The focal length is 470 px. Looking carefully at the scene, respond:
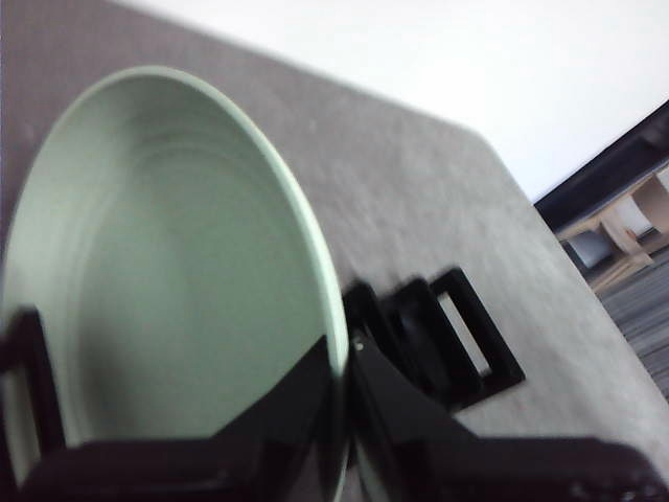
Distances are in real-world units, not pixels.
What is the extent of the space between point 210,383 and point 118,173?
0.095 metres

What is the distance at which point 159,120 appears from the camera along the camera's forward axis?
0.570 feet

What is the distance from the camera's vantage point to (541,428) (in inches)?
20.88

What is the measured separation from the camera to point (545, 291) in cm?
76.0

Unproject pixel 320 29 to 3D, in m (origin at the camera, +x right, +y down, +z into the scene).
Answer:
(-0.030, -0.299, 0.642)

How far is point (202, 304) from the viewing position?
0.583 ft

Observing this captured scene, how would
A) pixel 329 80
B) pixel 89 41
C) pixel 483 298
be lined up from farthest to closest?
pixel 329 80 → pixel 483 298 → pixel 89 41

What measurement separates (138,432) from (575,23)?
963 mm

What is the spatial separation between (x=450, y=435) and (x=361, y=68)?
0.720 m

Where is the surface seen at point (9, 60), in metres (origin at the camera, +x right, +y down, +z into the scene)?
(-0.263, -0.152, 0.375)

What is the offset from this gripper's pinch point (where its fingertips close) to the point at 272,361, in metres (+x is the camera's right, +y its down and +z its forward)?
(-0.023, 0.009, 0.025)

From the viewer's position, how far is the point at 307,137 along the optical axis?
0.586 metres

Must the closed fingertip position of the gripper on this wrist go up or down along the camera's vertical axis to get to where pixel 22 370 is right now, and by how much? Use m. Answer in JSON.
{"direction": "down", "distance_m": 0.025}

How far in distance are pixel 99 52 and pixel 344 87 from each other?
38.3 cm

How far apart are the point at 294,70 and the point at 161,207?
0.535m

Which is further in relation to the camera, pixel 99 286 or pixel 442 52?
pixel 442 52

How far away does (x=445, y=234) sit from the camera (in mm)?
663

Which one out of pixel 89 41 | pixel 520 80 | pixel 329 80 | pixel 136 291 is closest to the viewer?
pixel 136 291

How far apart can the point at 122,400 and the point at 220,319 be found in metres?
0.063

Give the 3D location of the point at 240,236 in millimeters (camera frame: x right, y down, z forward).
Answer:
(-35, -5, 166)

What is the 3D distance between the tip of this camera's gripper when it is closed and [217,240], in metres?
0.068

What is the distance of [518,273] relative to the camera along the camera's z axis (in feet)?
2.429

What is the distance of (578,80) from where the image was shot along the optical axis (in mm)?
1005

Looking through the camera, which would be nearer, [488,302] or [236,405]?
[236,405]

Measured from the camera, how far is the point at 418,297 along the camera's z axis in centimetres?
41.2

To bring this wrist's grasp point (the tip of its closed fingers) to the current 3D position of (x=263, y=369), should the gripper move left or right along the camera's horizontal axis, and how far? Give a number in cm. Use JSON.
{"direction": "left", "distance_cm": 2.6}

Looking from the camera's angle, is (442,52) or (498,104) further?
(498,104)
